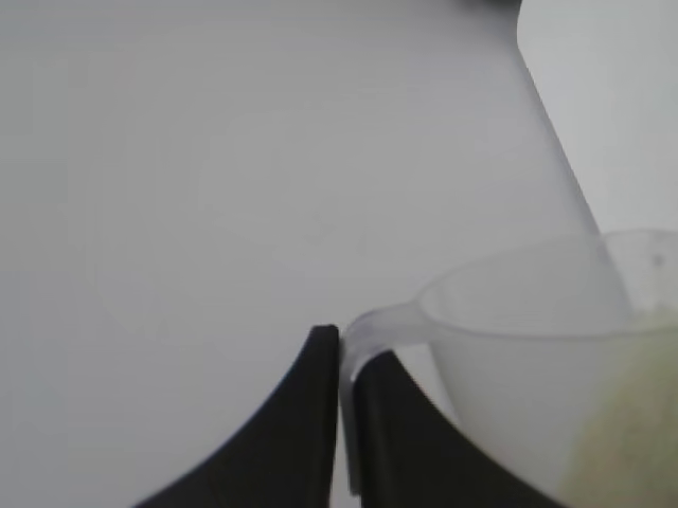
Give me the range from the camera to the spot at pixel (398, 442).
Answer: ~7.6 centimeters.
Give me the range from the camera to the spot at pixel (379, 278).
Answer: ~52.7 centimeters.
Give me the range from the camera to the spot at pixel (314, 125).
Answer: ~63.0 centimeters.
